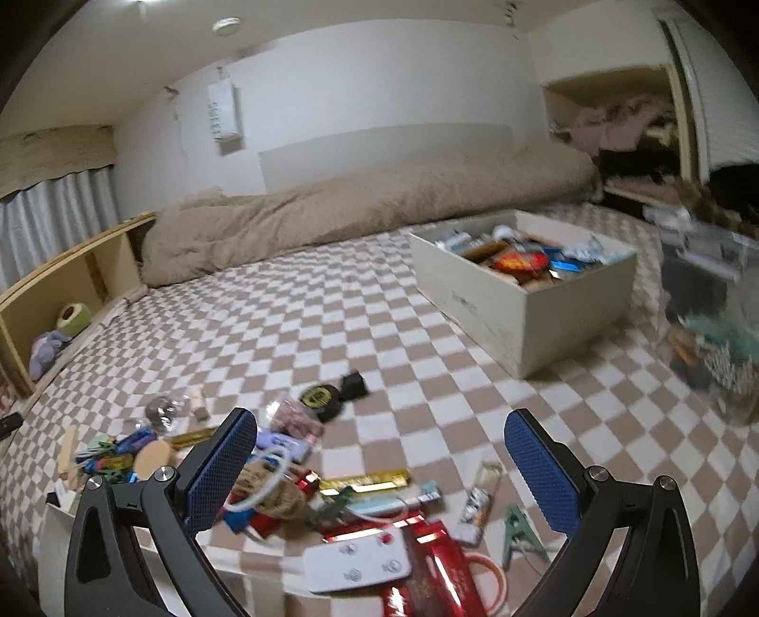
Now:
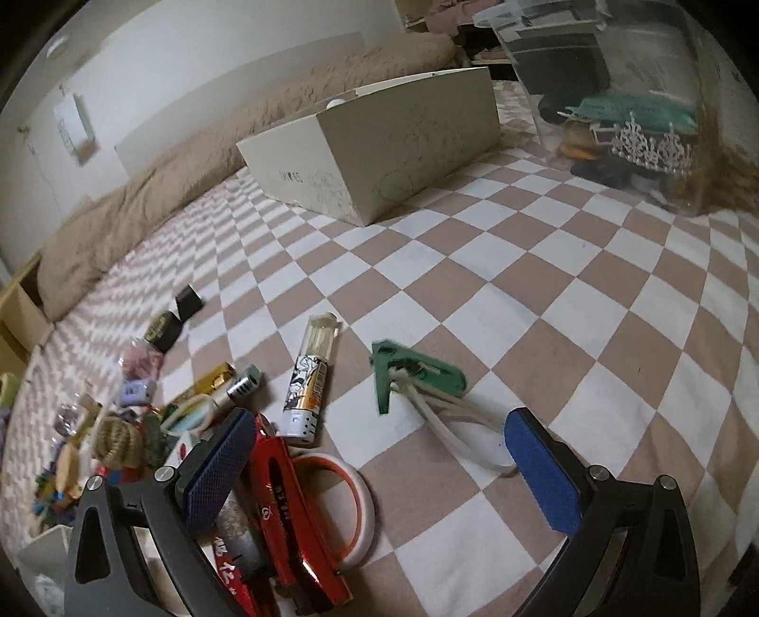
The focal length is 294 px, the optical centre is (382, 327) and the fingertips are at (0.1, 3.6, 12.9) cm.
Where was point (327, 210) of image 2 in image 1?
[488, 348]
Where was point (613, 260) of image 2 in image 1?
[670, 466]
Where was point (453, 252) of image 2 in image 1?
[580, 435]
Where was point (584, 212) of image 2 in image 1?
[667, 419]
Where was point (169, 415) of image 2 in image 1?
[345, 493]
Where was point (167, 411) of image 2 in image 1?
[343, 490]
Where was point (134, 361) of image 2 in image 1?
[290, 419]
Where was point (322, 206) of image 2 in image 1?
[485, 343]
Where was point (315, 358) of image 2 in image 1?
[487, 493]
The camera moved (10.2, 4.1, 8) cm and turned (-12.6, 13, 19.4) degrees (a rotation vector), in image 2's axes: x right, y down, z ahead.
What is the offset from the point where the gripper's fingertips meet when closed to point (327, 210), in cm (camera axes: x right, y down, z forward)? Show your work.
In image 1: (488, 348)
Lens distortion: too large to triangulate
Depth ≈ 29.5 cm
Right of the camera ≈ -6.0 cm
Down from the camera ≈ -12.6 cm
From the fingertips = (right, down, depth) − fingertips = (-6.0, -12.6, 29.5) − (0.1, 3.6, 12.9) = (-6.1, -16.2, 16.6) cm
Would closing now pinch that exact spot? no
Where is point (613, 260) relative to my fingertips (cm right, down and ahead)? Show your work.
In image 1: (670, 466)
Lens distortion: too large to triangulate
Depth ≈ 13.8 cm
Right of the camera ≈ 14.4 cm
Down from the camera ≈ -4.1 cm
From the fingertips = (right, down, depth) − fingertips = (14.4, -4.1, 13.8) − (0.1, 3.6, 12.9) = (14.3, -7.7, 0.9) cm
Would closing now pinch that exact spot? no
